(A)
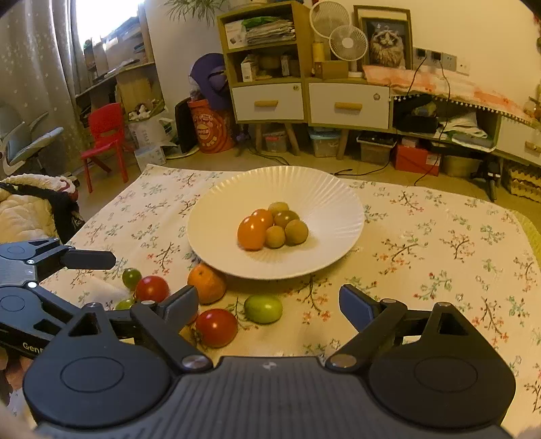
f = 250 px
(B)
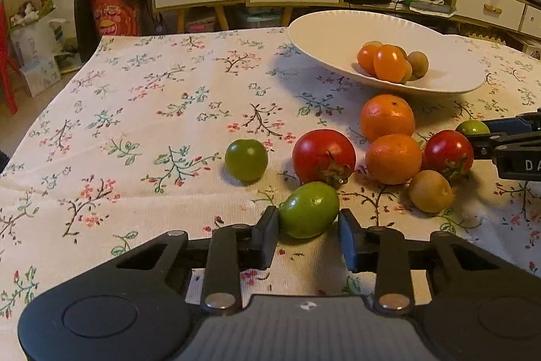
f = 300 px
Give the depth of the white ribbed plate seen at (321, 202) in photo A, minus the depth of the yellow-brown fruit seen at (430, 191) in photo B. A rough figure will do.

0.16 meters.

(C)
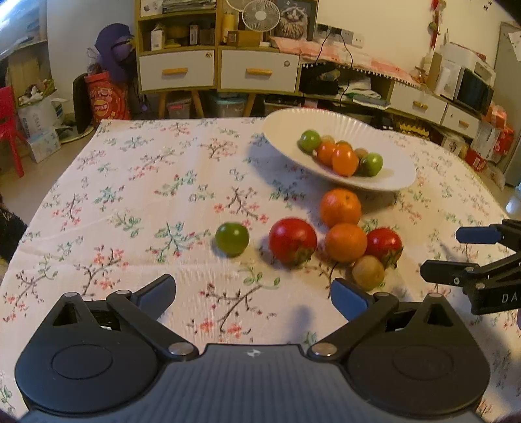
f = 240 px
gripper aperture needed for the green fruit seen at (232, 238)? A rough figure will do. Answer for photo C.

0.03 meters.

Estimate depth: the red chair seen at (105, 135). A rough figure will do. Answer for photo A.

1.39 meters.

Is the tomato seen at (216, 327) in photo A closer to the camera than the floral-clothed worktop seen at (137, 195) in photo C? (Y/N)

Y.

